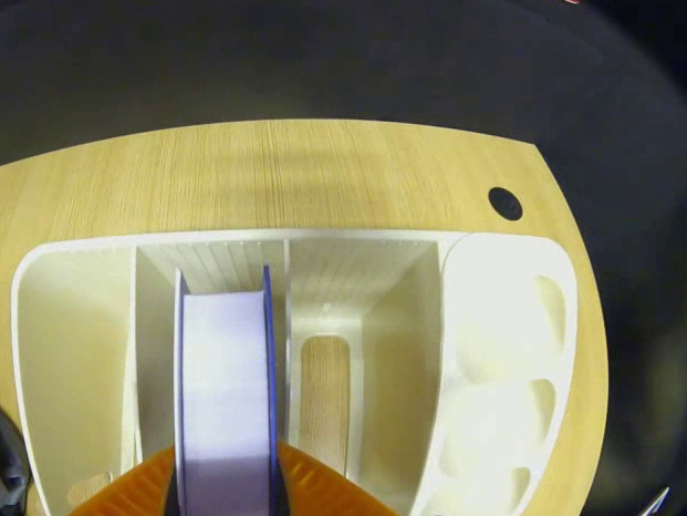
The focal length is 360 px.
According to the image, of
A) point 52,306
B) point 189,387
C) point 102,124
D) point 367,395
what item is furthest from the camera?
point 102,124

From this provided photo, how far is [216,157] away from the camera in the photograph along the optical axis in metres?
0.423

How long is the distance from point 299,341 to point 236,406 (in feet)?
0.708

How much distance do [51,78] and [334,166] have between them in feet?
1.188

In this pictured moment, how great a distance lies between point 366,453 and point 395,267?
186mm

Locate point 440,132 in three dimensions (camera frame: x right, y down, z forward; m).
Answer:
(0.163, -0.215, 0.504)

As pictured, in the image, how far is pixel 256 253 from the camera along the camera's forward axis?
18.1 centimetres

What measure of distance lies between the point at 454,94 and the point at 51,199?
56.4 cm

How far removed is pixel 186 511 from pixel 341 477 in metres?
0.058

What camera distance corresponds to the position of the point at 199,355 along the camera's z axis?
0.394 ft

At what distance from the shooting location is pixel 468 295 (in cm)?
19.1

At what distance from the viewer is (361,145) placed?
46.6 cm

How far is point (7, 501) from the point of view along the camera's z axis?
0.519 feet

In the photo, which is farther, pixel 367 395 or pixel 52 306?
pixel 367 395

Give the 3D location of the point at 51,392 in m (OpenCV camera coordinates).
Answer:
(-0.189, 0.101, 0.162)

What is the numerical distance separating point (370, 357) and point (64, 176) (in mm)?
477

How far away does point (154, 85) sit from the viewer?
33.3cm

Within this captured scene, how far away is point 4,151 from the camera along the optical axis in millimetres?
342

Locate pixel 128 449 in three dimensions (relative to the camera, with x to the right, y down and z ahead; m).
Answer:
(-0.192, 0.208, 0.248)

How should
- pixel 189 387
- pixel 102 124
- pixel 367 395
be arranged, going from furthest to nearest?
pixel 102 124 → pixel 367 395 → pixel 189 387

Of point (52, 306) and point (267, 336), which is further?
point (52, 306)

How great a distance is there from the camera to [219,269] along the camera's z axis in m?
0.195
